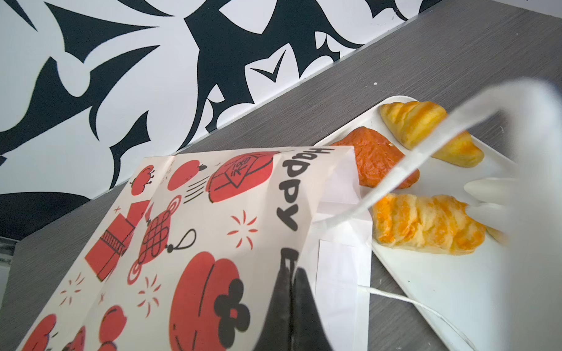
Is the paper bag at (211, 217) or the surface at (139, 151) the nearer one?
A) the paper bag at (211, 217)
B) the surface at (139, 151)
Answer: A
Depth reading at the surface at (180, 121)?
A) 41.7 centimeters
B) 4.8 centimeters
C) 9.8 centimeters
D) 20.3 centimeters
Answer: A
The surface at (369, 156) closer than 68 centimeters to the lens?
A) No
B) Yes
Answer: B
